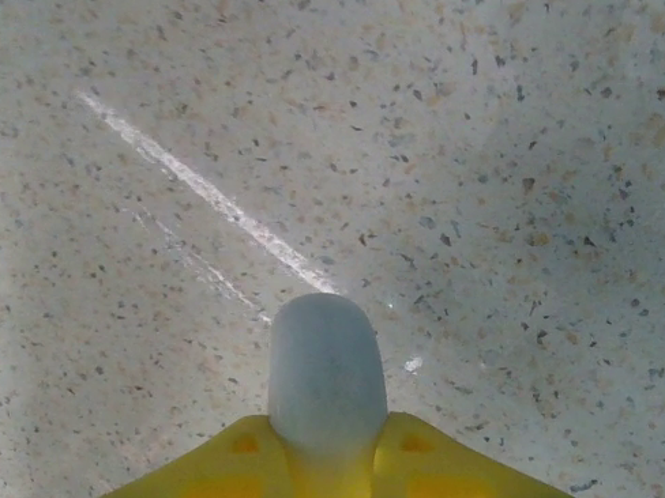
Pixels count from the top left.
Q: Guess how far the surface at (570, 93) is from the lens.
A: The depth is 11.9 centimetres.
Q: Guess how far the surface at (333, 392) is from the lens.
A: The depth is 8.5 centimetres.
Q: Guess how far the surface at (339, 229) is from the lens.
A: The depth is 14.9 centimetres.
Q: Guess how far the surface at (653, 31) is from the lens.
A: The depth is 11.0 centimetres.
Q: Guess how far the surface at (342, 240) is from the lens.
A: The depth is 15.0 centimetres.
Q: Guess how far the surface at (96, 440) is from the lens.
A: The depth is 21.6 centimetres.
